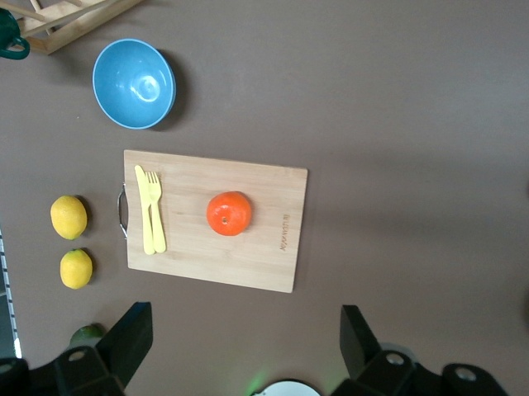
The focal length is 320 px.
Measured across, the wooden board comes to 32.4 centimetres.
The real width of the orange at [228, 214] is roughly 7.4 centimetres.
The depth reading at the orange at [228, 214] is 52.2 centimetres.
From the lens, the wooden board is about 60.1 centimetres away.
